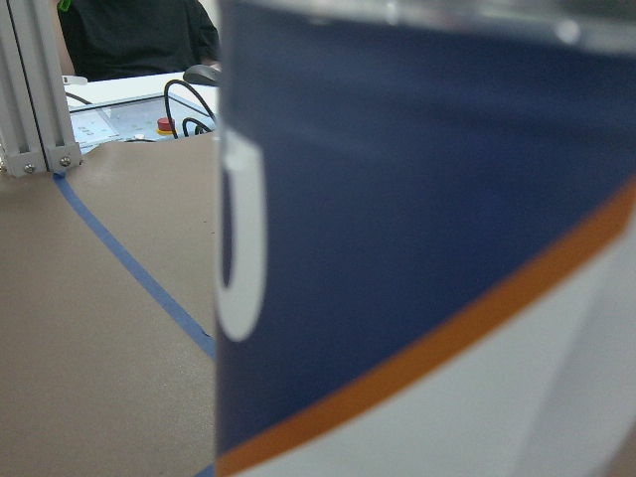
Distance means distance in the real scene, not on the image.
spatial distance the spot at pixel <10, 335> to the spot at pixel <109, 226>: 133 mm
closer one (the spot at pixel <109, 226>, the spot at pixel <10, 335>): the spot at pixel <10, 335>
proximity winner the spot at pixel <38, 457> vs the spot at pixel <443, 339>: the spot at pixel <443, 339>
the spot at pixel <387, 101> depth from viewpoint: 147 mm
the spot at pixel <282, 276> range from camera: 155 mm
